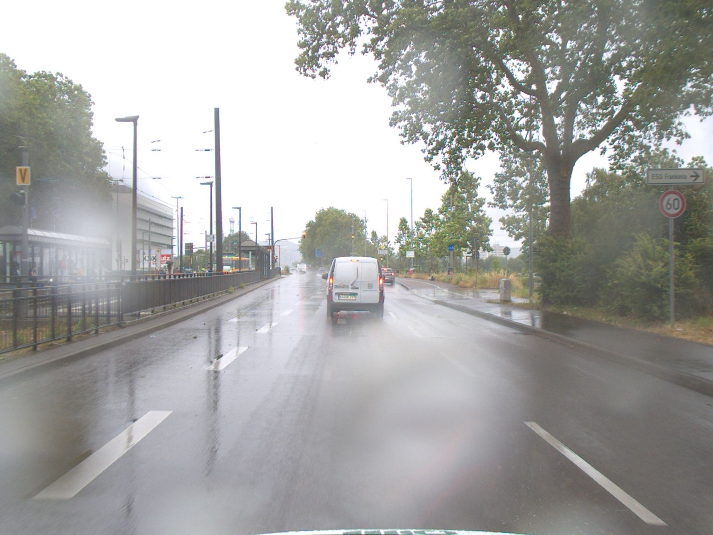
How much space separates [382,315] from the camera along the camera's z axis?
21262 mm

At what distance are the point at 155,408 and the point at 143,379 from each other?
200 centimetres

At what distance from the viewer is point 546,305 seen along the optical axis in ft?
81.1

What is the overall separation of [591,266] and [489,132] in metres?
14.0

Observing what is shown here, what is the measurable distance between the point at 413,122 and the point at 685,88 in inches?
749

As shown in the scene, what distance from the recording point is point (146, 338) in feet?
48.3

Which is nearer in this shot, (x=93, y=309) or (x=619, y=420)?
(x=619, y=420)

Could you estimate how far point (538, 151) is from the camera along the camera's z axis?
95.9 ft

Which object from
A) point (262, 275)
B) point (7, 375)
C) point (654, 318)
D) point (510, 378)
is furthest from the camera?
point (262, 275)

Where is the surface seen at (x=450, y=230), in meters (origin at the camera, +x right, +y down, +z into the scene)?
(7.56, -2.85, 57.85)

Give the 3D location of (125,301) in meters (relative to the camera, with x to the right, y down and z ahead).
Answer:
(-5.07, 0.71, 15.86)

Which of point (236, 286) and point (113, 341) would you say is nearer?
point (113, 341)

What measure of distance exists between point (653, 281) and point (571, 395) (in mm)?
9283

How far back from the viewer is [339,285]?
20.9m

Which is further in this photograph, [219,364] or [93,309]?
[93,309]

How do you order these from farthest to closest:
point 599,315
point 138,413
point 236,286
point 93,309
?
point 236,286, point 599,315, point 93,309, point 138,413

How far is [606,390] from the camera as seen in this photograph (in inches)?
365

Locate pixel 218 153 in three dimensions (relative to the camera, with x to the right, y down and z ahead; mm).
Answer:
(-6799, -5369, 35504)

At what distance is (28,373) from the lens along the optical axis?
9414 mm

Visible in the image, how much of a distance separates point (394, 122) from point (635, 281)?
15.4 m

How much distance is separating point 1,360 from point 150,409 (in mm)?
3732

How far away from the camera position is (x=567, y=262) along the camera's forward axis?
2366 centimetres

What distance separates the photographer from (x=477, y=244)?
2302 inches
